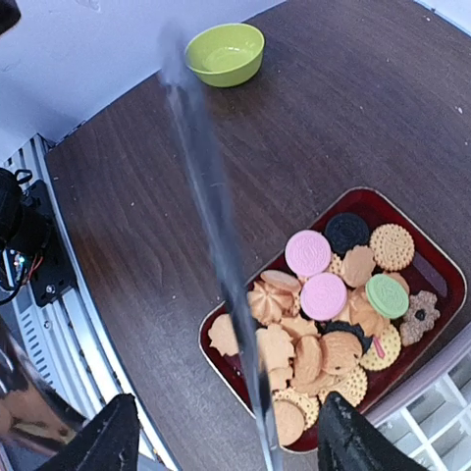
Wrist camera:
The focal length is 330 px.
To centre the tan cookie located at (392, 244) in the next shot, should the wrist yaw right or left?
right

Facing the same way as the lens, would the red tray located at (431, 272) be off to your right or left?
right

